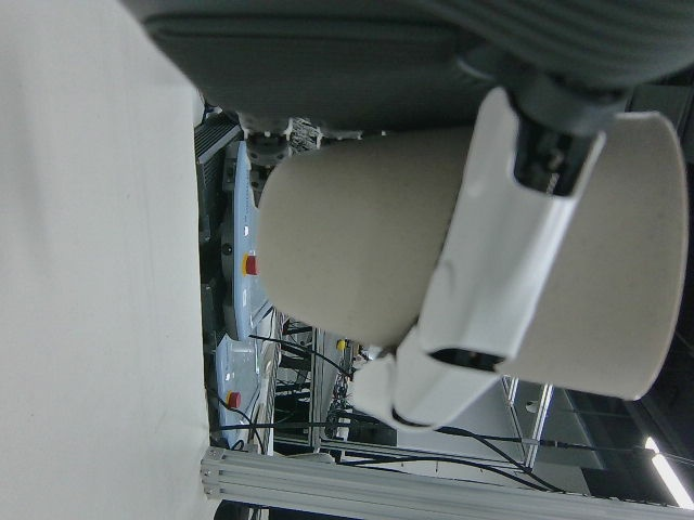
Question: Determine the additional camera distance of the point at column 16, row 339 over the cup @ column 358, row 239. Use meters.
Answer: about 0.211 metres

Question: farther from camera: the point at column 133, row 290 than the point at column 392, row 247? Answer yes or no.
Answer: yes

Question: Can you tell how far the point at column 116, row 234 is from the camera? Use meters.
Answer: about 0.421 metres

Question: What distance is the point at column 229, row 215 from the camera at? Use meters.
Answer: about 0.698 metres

